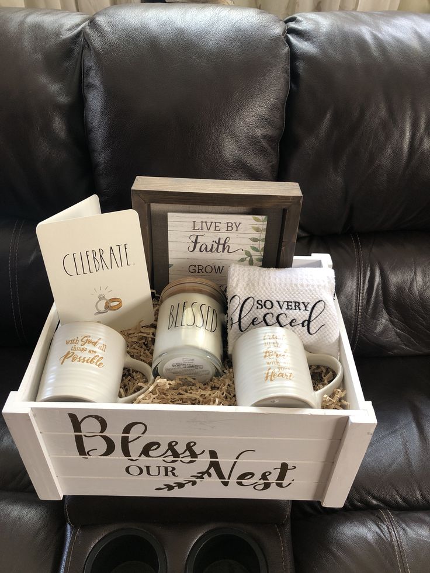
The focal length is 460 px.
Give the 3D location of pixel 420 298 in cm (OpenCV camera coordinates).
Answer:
(51, 3, 114)

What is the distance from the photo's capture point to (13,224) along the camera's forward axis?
1143mm

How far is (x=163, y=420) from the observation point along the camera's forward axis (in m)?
0.62

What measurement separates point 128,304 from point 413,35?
35.3 inches

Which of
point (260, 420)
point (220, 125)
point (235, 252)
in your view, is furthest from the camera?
point (220, 125)

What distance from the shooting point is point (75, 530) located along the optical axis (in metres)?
0.84

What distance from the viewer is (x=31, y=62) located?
1.00 metres

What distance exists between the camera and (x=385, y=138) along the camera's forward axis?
1036 mm

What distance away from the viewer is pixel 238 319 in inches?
29.7

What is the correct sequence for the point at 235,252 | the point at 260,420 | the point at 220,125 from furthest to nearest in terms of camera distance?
the point at 220,125 → the point at 235,252 → the point at 260,420

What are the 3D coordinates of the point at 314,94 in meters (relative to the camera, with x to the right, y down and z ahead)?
(0.22, -0.42, 1.02)

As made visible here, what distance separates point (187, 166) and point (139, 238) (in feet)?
1.09

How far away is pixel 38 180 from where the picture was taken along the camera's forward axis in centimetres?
106

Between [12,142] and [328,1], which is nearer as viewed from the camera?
[12,142]

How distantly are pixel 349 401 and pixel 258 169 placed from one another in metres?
0.57

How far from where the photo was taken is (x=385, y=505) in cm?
90

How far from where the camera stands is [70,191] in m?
1.09

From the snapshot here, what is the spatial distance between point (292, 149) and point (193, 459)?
0.71 meters

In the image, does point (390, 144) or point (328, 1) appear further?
point (328, 1)

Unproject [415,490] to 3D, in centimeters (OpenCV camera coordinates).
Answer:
(39, 40, 91)

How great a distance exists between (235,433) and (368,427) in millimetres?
180

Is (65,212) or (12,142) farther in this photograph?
(12,142)

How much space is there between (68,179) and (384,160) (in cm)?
73
